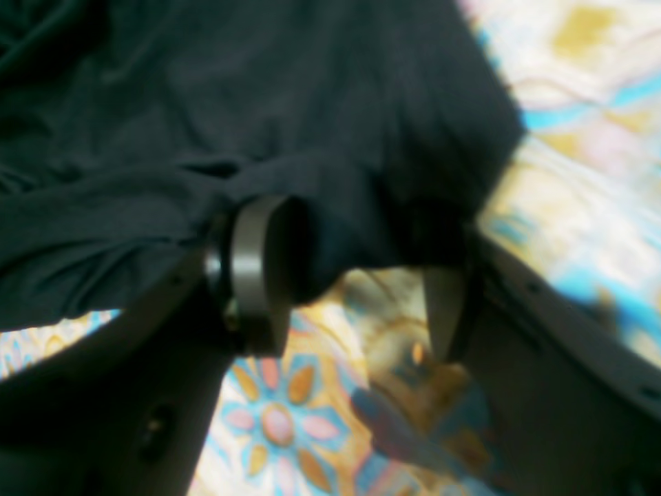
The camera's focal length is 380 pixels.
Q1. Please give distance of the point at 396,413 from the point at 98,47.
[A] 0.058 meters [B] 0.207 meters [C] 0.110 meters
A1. [B] 0.207 meters

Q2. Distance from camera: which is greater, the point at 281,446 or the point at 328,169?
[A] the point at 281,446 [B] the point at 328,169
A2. [A] the point at 281,446

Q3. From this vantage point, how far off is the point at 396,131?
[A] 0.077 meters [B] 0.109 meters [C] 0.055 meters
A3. [B] 0.109 meters

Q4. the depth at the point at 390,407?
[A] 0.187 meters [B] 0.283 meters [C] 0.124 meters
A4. [C] 0.124 meters

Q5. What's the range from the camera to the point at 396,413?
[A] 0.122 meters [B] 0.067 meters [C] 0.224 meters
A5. [A] 0.122 meters

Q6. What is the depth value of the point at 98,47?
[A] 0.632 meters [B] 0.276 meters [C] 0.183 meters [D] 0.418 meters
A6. [C] 0.183 meters

